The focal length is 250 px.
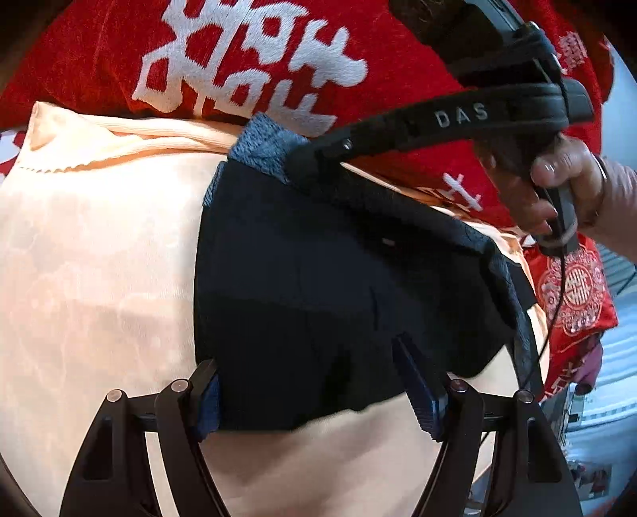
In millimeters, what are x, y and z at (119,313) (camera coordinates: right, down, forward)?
(-146, 32, 133)

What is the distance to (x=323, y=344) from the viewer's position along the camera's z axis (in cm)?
18.8

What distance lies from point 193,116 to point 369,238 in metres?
0.219

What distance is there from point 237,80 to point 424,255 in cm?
27.5

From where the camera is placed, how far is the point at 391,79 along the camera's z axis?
18.5 cm

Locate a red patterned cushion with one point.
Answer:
[573,294]

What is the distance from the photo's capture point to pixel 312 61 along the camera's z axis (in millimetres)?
159

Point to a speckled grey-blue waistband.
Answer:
(262, 146)

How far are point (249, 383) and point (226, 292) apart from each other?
0.221 feet

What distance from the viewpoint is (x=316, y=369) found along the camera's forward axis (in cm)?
17.8

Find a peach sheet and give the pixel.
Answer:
[99,259]

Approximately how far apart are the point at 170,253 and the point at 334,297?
14.2 cm

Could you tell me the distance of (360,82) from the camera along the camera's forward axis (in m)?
0.185

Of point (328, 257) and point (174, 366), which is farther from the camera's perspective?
point (328, 257)

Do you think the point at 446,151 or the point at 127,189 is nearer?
the point at 127,189

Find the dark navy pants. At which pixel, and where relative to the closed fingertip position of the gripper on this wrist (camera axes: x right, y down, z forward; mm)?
[318,286], offset (-1, -20, 75)

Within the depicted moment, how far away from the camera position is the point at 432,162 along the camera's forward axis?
27.9 centimetres

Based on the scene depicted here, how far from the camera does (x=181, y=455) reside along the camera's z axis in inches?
1.71

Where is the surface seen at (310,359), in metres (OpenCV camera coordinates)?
(-0.007, 0.069, 0.179)

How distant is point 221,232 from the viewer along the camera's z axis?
0.609 feet

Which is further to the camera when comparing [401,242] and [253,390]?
[401,242]
